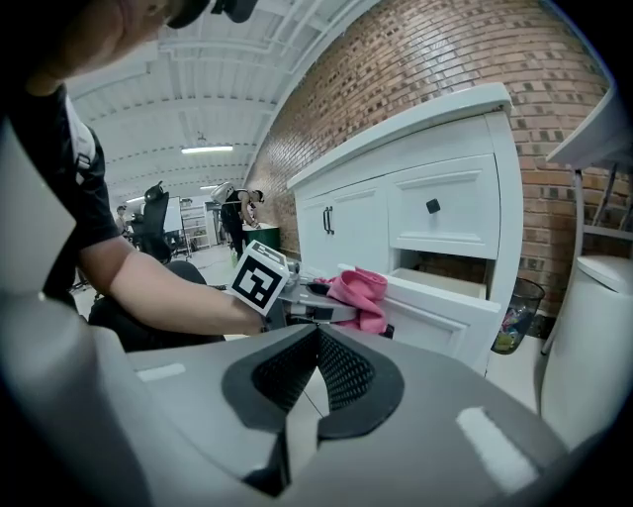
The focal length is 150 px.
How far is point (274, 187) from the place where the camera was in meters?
2.726

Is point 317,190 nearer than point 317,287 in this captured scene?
No

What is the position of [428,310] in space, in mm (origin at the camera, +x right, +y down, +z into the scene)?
(154, 81, 174)

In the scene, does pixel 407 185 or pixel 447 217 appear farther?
pixel 407 185

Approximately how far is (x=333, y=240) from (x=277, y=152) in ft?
8.410

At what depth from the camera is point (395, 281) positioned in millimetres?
222

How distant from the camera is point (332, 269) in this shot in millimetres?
727

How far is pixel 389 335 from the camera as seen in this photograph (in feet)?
0.758

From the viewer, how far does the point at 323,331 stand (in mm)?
95

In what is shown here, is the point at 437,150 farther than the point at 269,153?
No

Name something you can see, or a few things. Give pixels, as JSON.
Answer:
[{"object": "bin", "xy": [518, 317]}]

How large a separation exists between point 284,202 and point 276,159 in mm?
877

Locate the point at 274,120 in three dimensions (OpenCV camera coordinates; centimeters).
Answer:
(-87.4, -261.0, 231.8)

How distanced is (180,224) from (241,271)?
18.692 ft

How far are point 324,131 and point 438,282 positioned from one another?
1.591 meters

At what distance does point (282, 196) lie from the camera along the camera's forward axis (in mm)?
2458

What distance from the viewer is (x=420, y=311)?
0.186 meters

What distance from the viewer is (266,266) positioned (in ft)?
0.569
